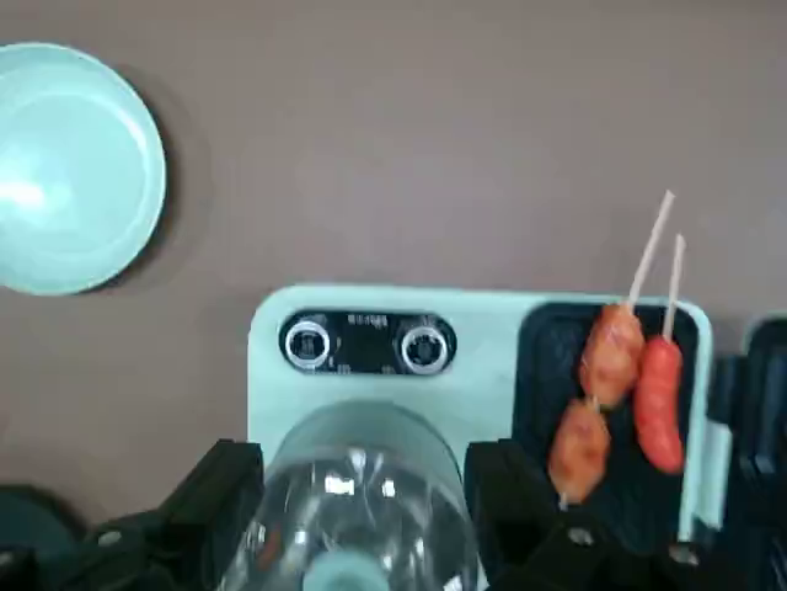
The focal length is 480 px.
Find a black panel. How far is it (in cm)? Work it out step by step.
Position in the image: (367, 344)
Endpoints: (367, 374), (368, 311)
Apparent size = sqrt((368 - 367)^2 + (374 - 311)^2) = 63 px
True size: about 4.8 cm
Distance = focal length * true size / apparent size = 480 * 4.8 / 63 = 36.6 cm
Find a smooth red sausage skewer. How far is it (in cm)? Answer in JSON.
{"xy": [659, 405], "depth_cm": 34.0}
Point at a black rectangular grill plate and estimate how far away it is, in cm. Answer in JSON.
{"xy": [537, 369], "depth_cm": 36.3}
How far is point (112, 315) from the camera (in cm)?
41.8
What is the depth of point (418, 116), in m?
0.40
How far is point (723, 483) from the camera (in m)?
0.35
